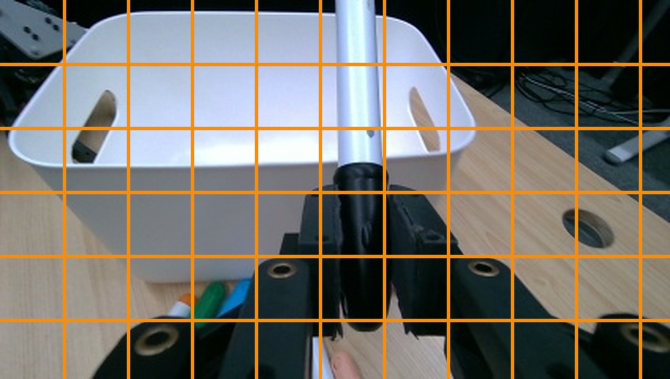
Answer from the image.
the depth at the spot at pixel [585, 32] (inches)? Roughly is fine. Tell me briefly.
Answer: Looks like 71 inches.
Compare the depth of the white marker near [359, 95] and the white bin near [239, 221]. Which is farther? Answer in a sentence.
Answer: The white bin is deeper.
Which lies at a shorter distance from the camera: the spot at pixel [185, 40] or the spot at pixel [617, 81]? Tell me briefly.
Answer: Going with the spot at pixel [185, 40].
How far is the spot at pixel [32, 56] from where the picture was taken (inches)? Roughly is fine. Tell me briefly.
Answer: Close to 11 inches.
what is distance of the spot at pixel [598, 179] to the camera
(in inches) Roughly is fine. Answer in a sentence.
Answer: The depth is 16 inches.
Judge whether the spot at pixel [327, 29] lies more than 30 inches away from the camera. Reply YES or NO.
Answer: NO
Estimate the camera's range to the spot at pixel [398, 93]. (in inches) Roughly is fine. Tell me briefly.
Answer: About 13 inches.
